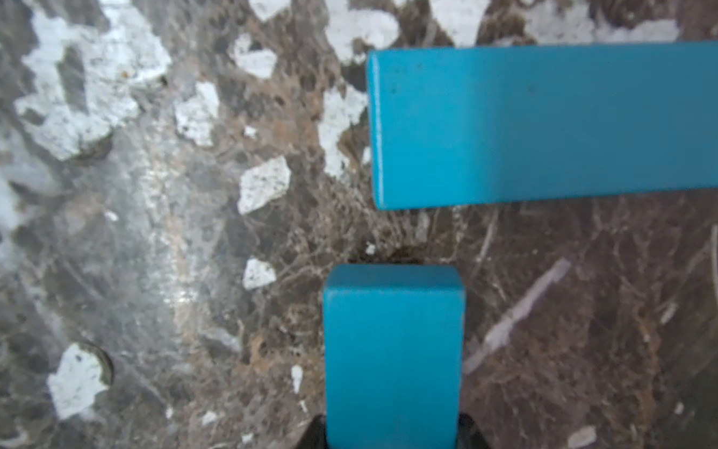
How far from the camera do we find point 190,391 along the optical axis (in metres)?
0.101

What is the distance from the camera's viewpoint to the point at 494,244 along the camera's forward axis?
0.306 ft

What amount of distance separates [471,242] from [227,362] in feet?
0.233

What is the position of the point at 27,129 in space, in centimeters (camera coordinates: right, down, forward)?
(-7.1, -1.9, 8.5)

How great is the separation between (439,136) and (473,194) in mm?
14

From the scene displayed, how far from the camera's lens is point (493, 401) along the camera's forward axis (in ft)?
0.344

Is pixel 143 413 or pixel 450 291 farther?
pixel 143 413

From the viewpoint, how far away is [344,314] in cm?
7.5

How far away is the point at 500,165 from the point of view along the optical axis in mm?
73

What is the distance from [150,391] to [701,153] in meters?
0.144

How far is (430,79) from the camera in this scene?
0.070 m

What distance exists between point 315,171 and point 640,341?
0.106m

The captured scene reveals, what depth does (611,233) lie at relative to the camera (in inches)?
3.67

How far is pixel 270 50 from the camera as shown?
0.268 feet

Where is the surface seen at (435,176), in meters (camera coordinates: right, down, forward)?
(0.016, -0.009, 0.074)
